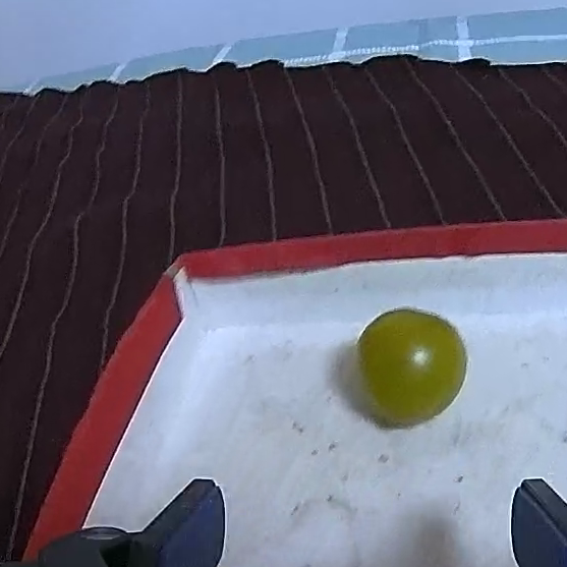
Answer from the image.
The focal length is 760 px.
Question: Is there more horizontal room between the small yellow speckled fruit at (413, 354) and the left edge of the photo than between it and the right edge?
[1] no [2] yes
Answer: 2

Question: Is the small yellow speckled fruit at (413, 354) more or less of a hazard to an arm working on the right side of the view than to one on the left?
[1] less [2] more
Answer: 2

